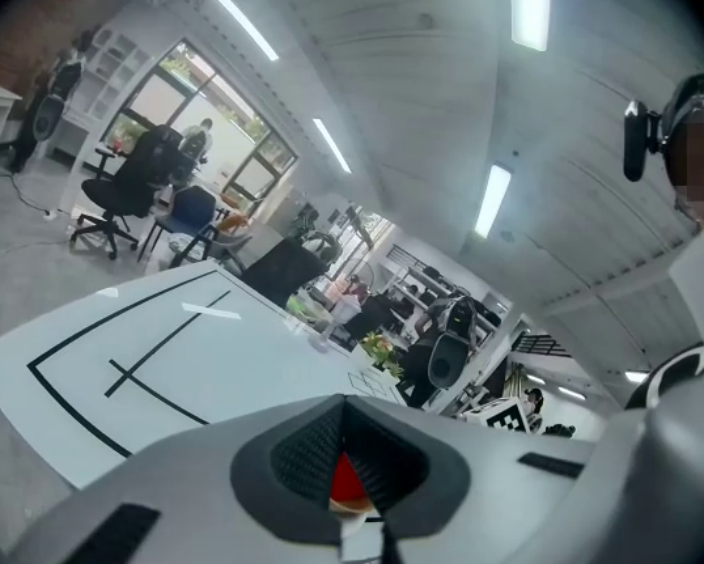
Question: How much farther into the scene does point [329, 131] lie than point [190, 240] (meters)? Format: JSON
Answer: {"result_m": 1.36}

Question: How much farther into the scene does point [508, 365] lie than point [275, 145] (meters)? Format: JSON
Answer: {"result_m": 1.96}

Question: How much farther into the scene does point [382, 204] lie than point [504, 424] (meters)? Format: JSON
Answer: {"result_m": 4.22}

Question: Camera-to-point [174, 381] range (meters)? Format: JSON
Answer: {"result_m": 0.17}

